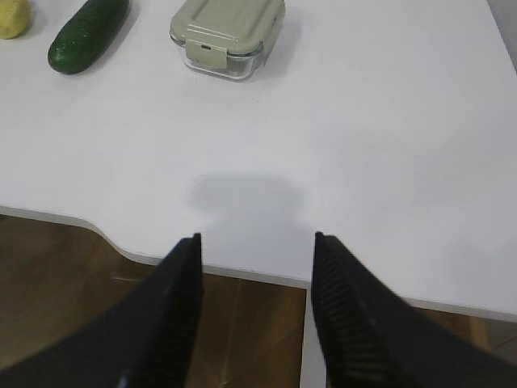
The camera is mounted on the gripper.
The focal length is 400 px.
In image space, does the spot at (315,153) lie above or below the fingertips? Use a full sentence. The spot at (315,153) appears above the fingertips in the picture.
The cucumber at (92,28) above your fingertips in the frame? Yes.
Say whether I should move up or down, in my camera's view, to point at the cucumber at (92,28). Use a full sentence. Going by the hand-eye camera, the hand must shift toward the cucumber at (92,28) up.
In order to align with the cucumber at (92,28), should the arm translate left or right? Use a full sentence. Compared with the jaws, the cucumber at (92,28) is off to the left.
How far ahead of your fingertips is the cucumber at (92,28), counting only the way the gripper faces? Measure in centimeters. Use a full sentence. Only counting the approach direction, the cucumber at (92,28) is forward of the fingertip plane by 37.7 centimetres.
